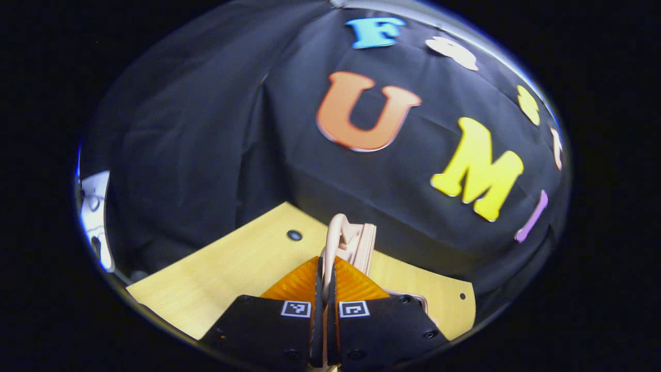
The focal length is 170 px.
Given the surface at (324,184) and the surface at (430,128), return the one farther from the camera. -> surface at (324,184)
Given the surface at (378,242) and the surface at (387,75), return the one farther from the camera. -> surface at (378,242)
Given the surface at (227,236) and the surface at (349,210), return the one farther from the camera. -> surface at (349,210)
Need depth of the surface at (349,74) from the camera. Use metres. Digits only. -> 0.383
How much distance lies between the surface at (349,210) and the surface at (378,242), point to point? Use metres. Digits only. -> 0.169
